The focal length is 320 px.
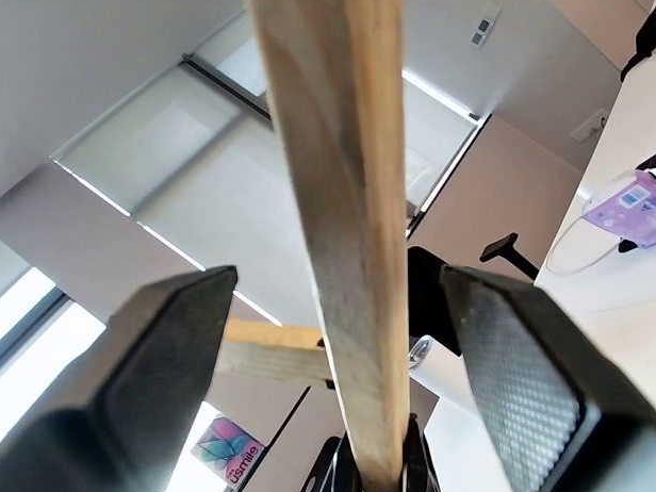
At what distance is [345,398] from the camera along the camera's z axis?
0.271ft

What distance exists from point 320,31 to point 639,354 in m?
0.582

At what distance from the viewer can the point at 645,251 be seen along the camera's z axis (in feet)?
1.732

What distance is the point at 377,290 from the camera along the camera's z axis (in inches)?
2.47

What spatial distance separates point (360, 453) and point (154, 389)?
62 millimetres

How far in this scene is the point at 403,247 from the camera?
0.221ft

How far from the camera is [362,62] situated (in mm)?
40

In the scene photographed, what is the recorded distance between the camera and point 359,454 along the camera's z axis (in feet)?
0.301

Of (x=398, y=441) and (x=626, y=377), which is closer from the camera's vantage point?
(x=626, y=377)

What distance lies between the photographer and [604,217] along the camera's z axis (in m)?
0.522

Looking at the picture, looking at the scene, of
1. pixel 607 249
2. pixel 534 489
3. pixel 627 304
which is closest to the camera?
pixel 534 489

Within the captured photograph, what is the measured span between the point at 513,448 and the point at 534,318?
2.8cm

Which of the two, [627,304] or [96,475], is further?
[627,304]

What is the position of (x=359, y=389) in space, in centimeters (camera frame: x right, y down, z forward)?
(0.8, 3.6, 8.0)

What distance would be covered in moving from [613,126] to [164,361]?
130.0 cm

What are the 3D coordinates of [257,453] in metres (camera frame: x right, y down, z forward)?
(-0.337, 0.986, 1.488)

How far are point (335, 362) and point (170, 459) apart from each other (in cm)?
4.0

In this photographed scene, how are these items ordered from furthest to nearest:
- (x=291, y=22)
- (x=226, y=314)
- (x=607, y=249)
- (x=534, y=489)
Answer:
(x=607, y=249), (x=226, y=314), (x=534, y=489), (x=291, y=22)

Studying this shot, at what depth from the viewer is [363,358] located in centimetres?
7.4

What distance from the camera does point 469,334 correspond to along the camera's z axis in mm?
80

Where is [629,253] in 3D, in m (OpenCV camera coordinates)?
(0.527, 0.014, 0.558)

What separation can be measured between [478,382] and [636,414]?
1.37 inches

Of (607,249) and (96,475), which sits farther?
(607,249)
